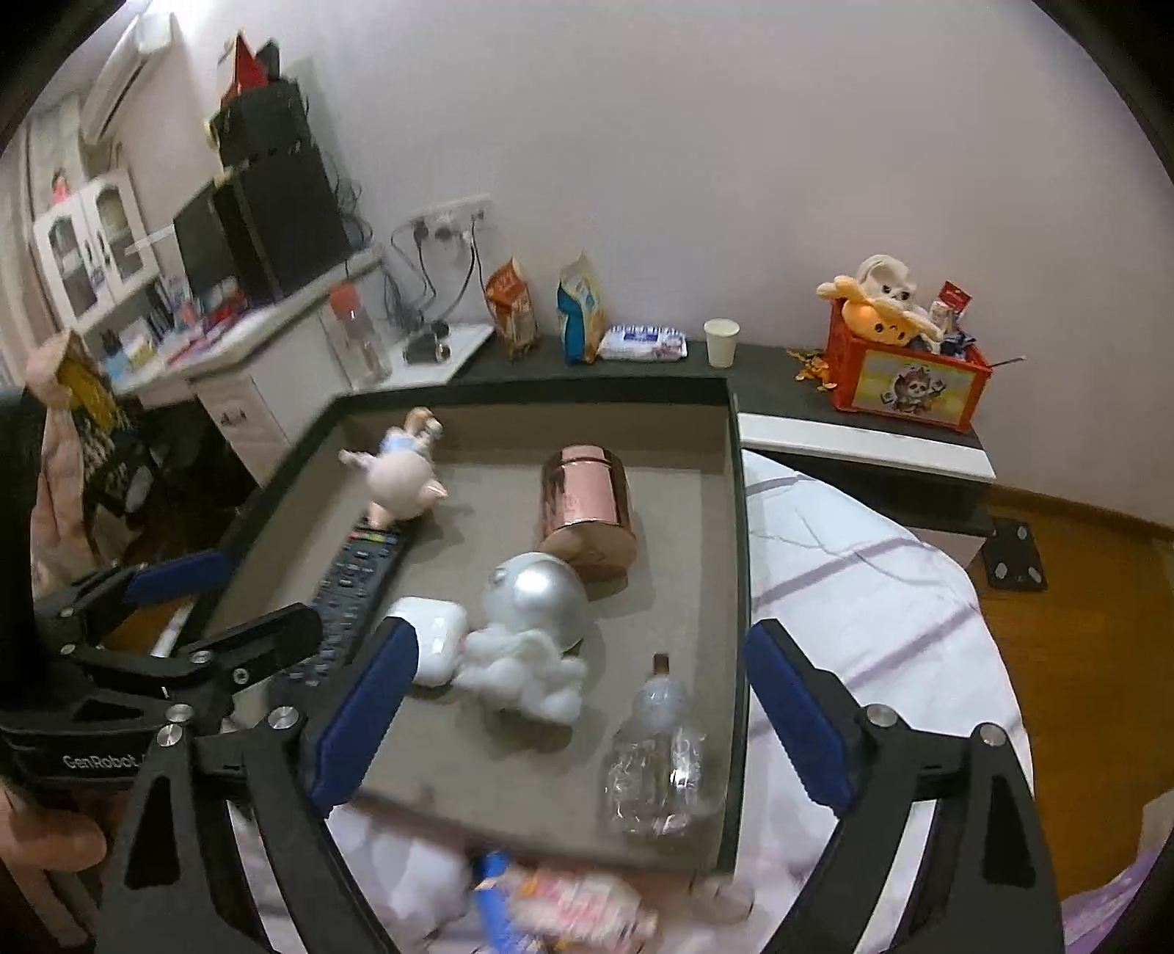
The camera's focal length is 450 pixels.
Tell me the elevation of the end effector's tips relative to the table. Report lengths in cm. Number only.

7.6

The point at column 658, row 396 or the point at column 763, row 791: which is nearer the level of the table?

point at column 763, row 791

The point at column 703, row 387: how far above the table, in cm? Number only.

5.5

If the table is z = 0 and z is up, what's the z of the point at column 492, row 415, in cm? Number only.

4.2

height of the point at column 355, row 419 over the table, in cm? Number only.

4.8

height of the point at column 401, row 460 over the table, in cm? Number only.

5.7

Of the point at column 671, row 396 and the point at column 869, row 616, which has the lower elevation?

point at column 869, row 616

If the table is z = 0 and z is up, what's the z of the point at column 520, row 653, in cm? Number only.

5.4

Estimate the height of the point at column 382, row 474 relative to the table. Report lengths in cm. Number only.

5.5

